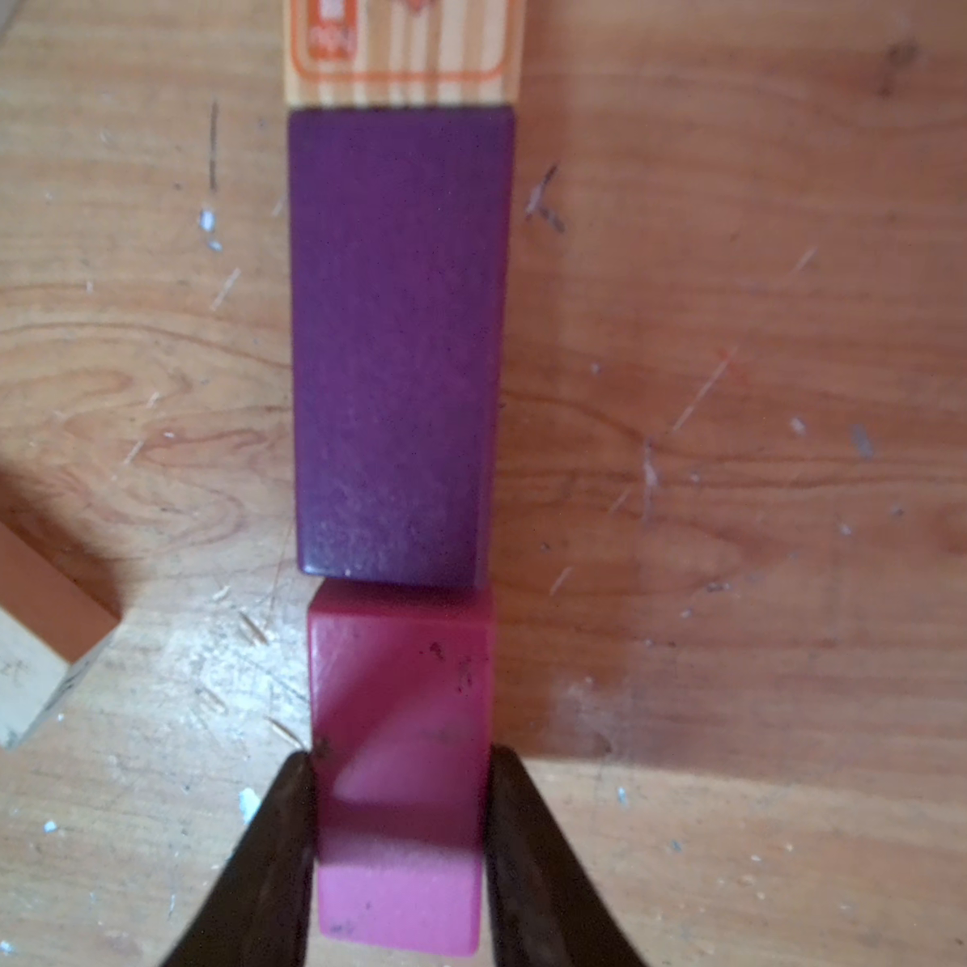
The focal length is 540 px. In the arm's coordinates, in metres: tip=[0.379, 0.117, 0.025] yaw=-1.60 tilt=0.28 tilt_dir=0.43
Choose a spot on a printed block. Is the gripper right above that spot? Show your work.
Printed block: pixel (404, 56)
Where the gripper would land: (406, 780)
Error right in the picture ≈ 0.000 m
Error up in the picture ≈ 0.102 m
Picture right, in the arm's axes = (cos(yaw), sin(yaw)) = (cos(-1.60), sin(-1.60)) = (-0.029, -1.000)
Picture up, in the arm's axes = (-sin(yaw), cos(yaw)) = (1.000, -0.029)
Move = error right × picture right + error up × picture up = 0.000 × (-0.029, -1.000) + 0.102 × (1.000, -0.029) = (0.102, -0.003) m
New position = tip + move = (0.379, 0.117) + (0.102, -0.003) = (0.481, 0.114) m
Length of the move = √(0.102² + (-0.003)²) = 0.102 m
Lined up (within 0.02 m)? 0.102 ≥ 0.02, so no
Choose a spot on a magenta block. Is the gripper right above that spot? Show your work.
Magenta block: pixel (399, 668)
Where the gripper would land: (406, 780)
Error right in the picture ≈ 0.000 m
Error up in the picture ≈ 0.026 m
Picture right, in the arm's axes = (cos(yaw), sin(yaw)) = (cos(-1.60), sin(-1.60)) = (-0.029, -1.000)
Picture up, in the arm's axes = (-sin(yaw), cos(yaw)) = (1.000, -0.029)
Move = error right × picture right + error up × picture up = 0.000 × (-0.029, -1.000) + 0.026 × (1.000, -0.029) = (0.026, -0.001) m
New position = tip + move = (0.379, 0.117) + (0.026, -0.001) = (0.405, 0.116) m
Length of the move = √(0.026² + (-0.001)²) = 0.026 m
Lined up (within 0.02 m)? 0.026 ≥ 0.02, so no
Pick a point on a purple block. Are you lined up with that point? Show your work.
Purple block: pixel (399, 334)
Where the gripper would land: (406, 780)
Error right in the picture ≈ 0.000 m
Error up in the picture ≈ 0.071 m
Picture right, in the arm's axes = (cos(yaw), sin(yaw)) = (cos(-1.60), sin(-1.60)) = (-0.029, -1.000)
Picture up, in the arm's axes = (-sin(yaw), cos(yaw)) = (1.000, -0.029)
Move = error right × picture right + error up × picture up = 0.000 × (-0.029, -1.000) + 0.071 × (1.000, -0.029) = (0.071, -0.002) m
New position = tip + move = (0.379, 0.117) + (0.071, -0.002) = (0.450, 0.115) m
Length of the move = √(0.071² + (-0.002)²) = 0.071 m
Lined up (within 0.02 m)? 0.071 ≥ 0.02, so no
